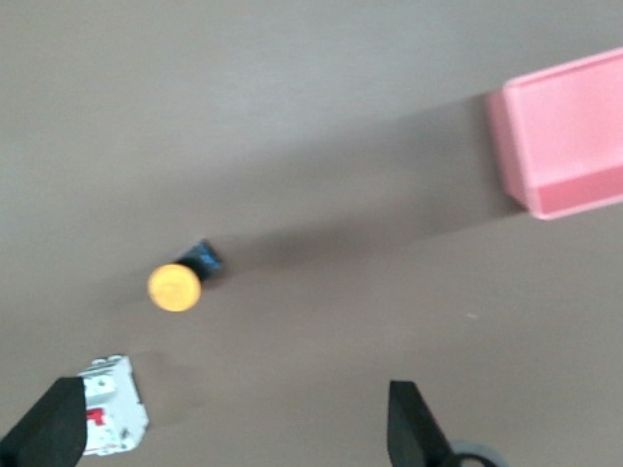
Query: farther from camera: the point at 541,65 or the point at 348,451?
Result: point at 348,451
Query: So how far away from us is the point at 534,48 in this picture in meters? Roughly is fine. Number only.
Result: 0.44
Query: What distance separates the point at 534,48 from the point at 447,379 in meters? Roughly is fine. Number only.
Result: 0.31
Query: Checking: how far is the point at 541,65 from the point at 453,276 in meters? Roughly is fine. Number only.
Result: 0.20
